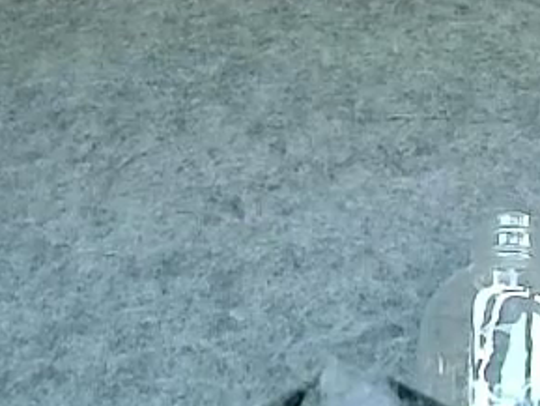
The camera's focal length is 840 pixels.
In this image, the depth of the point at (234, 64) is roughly 29.2 centimeters.
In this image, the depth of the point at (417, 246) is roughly 22.9 centimeters.
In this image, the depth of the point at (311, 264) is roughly 23.0 centimeters.
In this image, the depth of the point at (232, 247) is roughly 23.8 centimeters.
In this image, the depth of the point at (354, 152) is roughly 25.7 centimeters.
